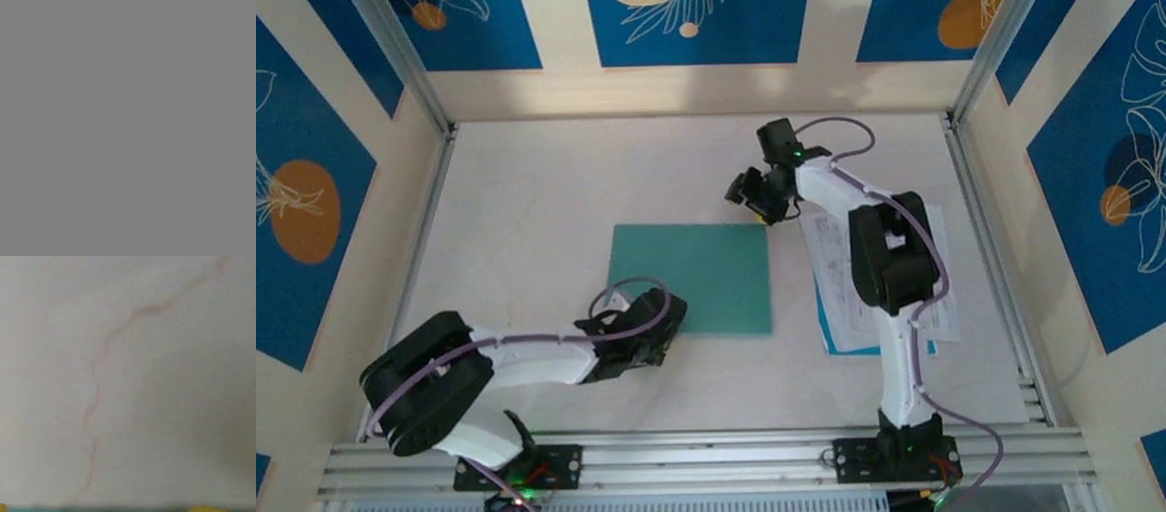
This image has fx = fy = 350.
[INFO] depth at the thin reddish vein at x=95, y=406: 11.9 cm
[INFO] lens-to-pixel x=112, y=283 distance: 10.5 cm
[INFO] camera range to pixel x=2, y=368: 13.3 cm
[INFO] measured distance pixel x=112, y=283 to the thin reddish vein at x=95, y=406: 4.1 cm
[INFO] pixel x=31, y=455 or pixel x=134, y=287 in front: Pixel x=134, y=287
[INFO] measured depth of pixel x=160, y=313: 10.2 cm
[INFO] range to pixel x=87, y=442: 12.4 cm
